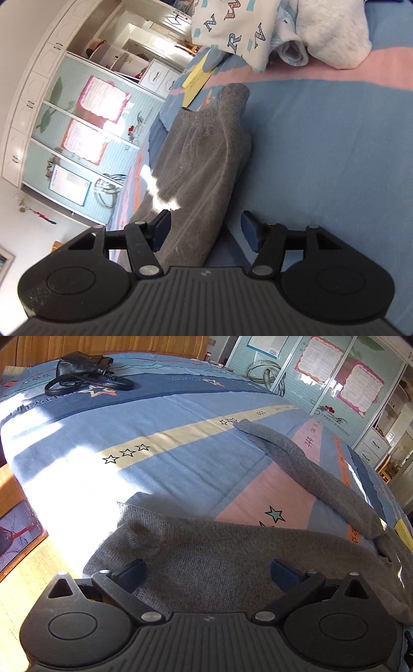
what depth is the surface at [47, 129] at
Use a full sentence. From where the picture was taken, the surface at [47, 129] is about 1.92 m away.
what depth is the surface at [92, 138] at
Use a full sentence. From where the picture was taken, the surface at [92, 138] is about 2.20 m away.
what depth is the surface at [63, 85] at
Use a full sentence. From where the picture was taken, the surface at [63, 85] is about 1.84 m away.
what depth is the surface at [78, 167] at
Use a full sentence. From where the picture was taken, the surface at [78, 167] is about 2.22 m away.
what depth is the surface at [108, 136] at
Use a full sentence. From where the picture was taken, the surface at [108, 136] is about 2.27 m away.
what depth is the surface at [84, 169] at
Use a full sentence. From where the picture was taken, the surface at [84, 169] is about 2.26 m away.
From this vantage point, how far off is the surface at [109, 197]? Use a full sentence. The scene depth at the surface at [109, 197] is 2.48 m.
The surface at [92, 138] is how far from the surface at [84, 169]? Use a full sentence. Taking depth into account, the surface at [84, 169] and the surface at [92, 138] are 0.45 m apart.
